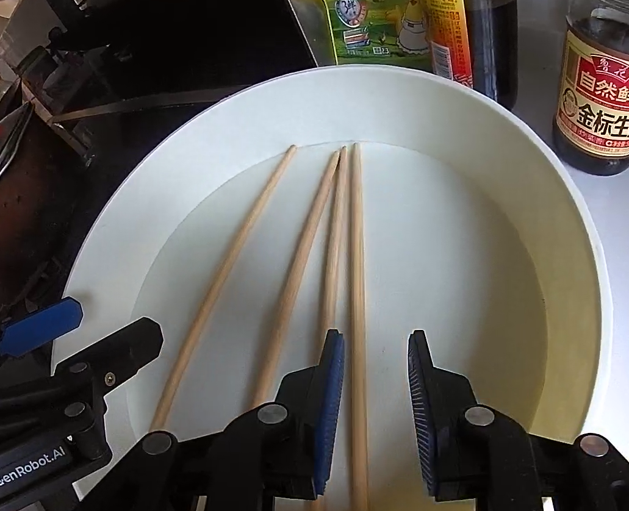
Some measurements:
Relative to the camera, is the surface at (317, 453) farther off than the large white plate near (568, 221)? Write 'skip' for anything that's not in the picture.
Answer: No.
